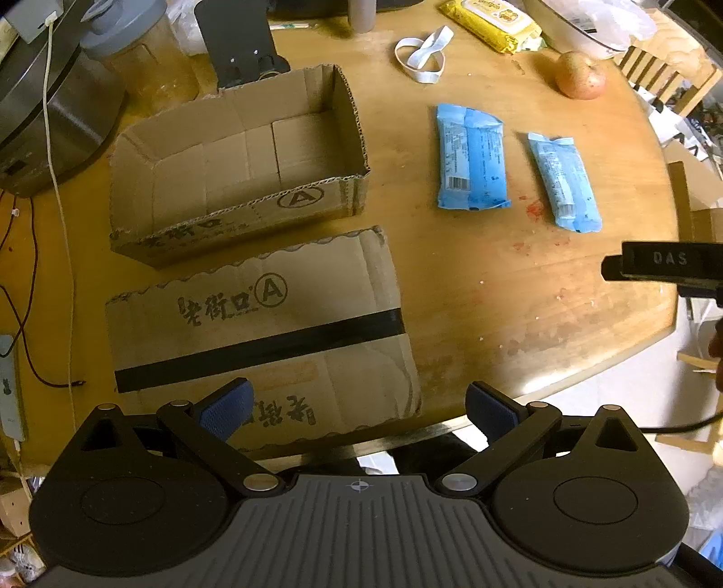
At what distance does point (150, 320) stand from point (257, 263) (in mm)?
94

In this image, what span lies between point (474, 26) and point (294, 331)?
1.550 ft

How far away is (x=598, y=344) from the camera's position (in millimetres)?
312

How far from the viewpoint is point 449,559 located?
4.0 centimetres

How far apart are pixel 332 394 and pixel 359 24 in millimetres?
397

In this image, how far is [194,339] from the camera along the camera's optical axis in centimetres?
21.3

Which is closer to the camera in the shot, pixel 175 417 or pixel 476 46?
pixel 175 417

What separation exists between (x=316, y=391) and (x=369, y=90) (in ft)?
1.068

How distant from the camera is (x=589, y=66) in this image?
284 millimetres

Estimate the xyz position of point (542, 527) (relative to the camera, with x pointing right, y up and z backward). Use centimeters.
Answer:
(3.2, -3.9, -4.2)

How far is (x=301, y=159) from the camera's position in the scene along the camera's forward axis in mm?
312

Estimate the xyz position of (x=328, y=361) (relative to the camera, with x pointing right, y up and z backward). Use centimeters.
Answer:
(-2.0, -3.7, -21.6)

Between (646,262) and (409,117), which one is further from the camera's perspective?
(409,117)

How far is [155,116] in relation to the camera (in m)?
0.242

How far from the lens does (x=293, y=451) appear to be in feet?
0.947

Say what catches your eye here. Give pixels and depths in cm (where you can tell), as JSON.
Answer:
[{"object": "metal appliance", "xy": [40, 118]}, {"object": "jar", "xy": [144, 54], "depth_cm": 19.9}, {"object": "open cardboard tray", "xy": [235, 163], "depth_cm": 31.1}, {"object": "flat cardboard lid", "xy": [262, 334], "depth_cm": 21.6}]

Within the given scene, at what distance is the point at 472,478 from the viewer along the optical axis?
0.201 ft

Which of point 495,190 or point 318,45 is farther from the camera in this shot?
point 318,45
